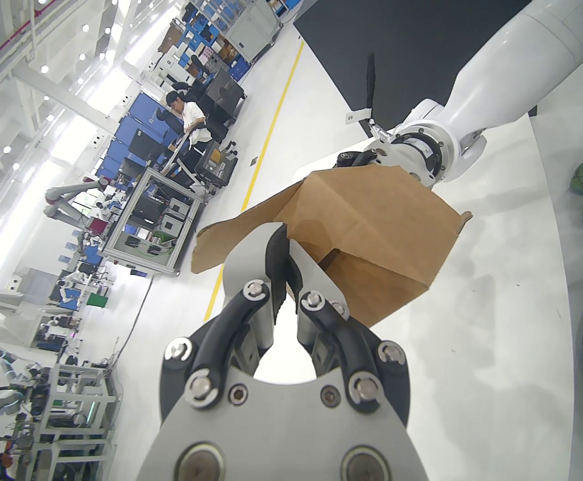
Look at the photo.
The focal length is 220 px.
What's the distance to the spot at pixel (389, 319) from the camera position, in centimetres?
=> 38cm.
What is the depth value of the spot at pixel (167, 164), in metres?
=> 2.77m.
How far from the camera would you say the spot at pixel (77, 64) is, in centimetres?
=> 563cm.
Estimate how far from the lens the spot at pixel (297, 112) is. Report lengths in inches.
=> 96in.
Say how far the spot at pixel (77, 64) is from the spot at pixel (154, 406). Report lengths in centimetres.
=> 903cm.
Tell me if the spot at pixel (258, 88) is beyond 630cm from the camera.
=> No.
